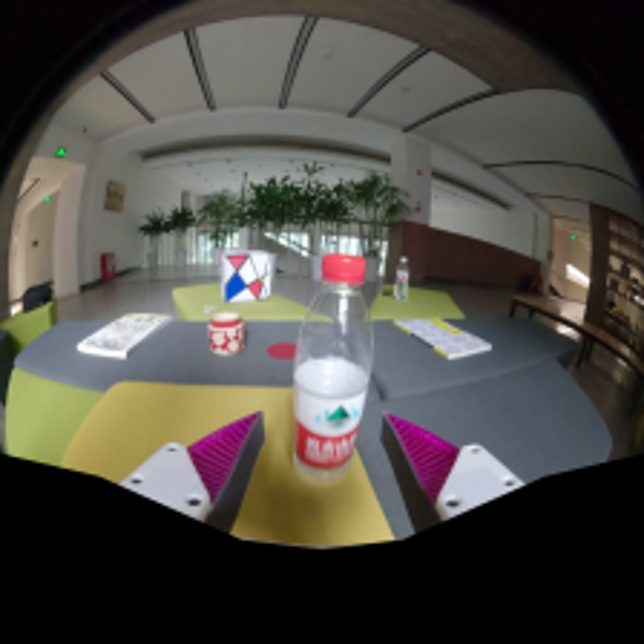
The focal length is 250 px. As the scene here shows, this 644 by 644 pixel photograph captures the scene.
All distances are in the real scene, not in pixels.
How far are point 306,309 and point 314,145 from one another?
569.6 centimetres

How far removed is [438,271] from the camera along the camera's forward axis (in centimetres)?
496.3

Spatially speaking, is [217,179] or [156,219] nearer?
[156,219]

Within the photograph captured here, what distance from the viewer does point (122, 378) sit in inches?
16.47

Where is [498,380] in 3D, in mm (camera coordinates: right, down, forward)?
(456, 154, 517)

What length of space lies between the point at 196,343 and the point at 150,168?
7399 mm

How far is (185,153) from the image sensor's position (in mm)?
4449

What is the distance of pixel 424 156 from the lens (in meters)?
3.874

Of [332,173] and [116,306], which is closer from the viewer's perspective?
[116,306]

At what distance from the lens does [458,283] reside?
5.334 meters

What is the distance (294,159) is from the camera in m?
5.691

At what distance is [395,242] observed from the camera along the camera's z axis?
15.228 ft

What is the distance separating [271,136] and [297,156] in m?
1.251

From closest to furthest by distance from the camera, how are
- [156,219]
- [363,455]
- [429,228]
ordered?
[363,455] < [429,228] < [156,219]

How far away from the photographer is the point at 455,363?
24.39 inches

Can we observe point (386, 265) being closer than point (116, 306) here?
No

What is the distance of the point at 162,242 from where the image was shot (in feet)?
19.469

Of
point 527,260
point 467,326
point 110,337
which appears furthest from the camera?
point 527,260

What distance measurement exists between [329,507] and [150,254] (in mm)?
6948

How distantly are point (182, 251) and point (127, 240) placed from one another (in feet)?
5.392

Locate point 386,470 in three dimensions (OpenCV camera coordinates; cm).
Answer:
(8.7, 20.2, 28.9)

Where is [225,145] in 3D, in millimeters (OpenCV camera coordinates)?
(-2316, -4215, 4566)

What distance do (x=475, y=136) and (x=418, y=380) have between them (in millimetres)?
4903
